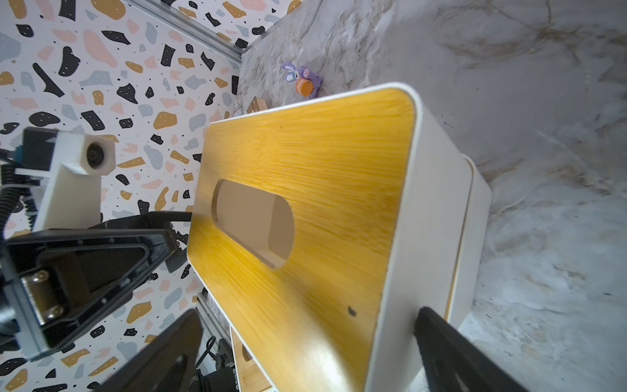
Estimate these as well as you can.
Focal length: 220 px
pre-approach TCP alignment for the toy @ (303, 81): Left by 0.5 inches and up by 3.2 inches.
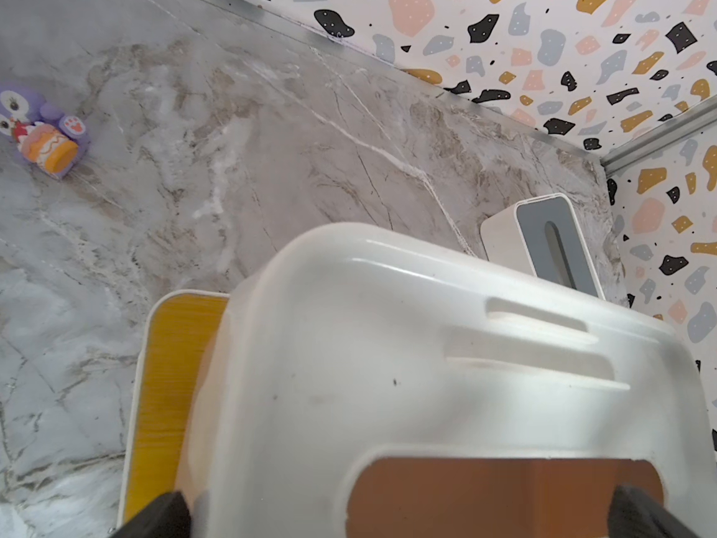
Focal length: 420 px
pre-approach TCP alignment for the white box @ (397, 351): Left by 0.1 inches and up by 1.0 inches.
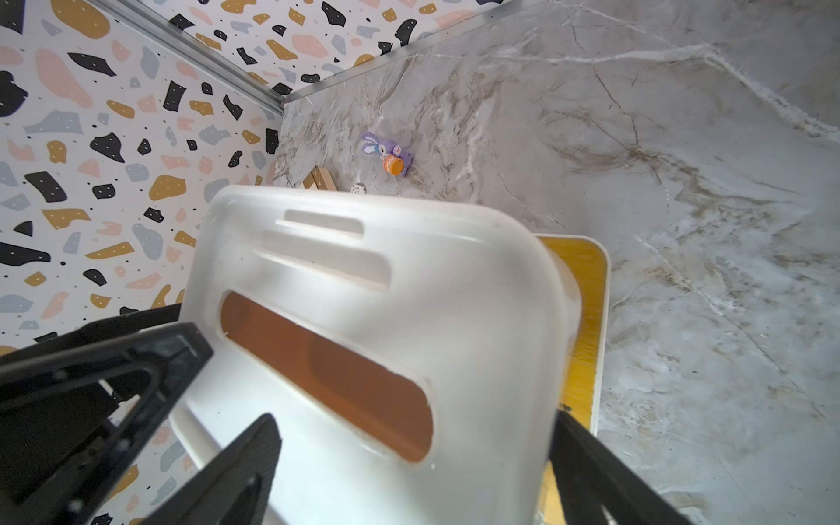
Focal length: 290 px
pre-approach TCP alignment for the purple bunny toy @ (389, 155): Left by 1.5 inches and up by 1.0 inches.
